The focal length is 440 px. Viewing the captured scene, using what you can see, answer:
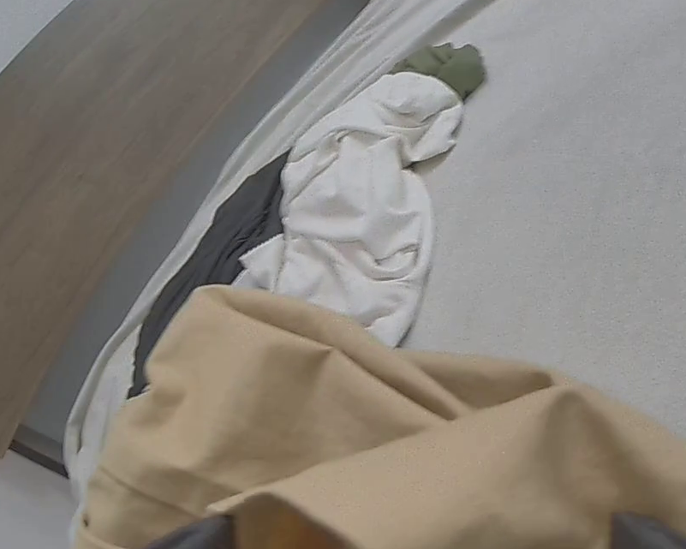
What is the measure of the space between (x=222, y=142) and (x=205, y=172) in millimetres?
79

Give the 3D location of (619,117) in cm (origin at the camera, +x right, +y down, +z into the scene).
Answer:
(14.2, -8.5, 19.8)

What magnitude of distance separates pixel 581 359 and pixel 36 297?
0.866 metres

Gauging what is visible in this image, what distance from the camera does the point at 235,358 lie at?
17.7 centimetres

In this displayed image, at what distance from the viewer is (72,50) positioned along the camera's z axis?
761mm

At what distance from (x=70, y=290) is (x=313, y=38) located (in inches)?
32.30

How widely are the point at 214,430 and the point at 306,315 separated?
5.9cm

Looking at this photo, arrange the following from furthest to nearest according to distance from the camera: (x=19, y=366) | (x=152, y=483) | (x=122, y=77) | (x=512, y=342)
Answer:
(x=122, y=77)
(x=19, y=366)
(x=512, y=342)
(x=152, y=483)

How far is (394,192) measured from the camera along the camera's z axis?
28.4 centimetres

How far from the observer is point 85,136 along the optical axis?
30.58 inches

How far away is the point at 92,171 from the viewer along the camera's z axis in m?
0.785

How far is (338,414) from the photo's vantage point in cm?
16.5

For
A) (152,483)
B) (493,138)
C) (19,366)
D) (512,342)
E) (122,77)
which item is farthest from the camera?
(122,77)

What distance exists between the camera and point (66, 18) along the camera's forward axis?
2.465 ft

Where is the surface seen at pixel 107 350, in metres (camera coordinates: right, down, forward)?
(-0.387, 0.119, 0.691)

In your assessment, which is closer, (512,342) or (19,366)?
(512,342)

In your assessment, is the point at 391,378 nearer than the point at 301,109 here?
Yes

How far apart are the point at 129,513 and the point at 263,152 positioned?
686 mm

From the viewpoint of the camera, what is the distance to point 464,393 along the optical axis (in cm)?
15.8

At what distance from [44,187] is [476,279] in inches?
32.40

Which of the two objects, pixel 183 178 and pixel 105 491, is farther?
pixel 183 178

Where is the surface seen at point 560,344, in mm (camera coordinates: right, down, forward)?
(85, 27, 159)

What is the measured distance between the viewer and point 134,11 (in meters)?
0.815
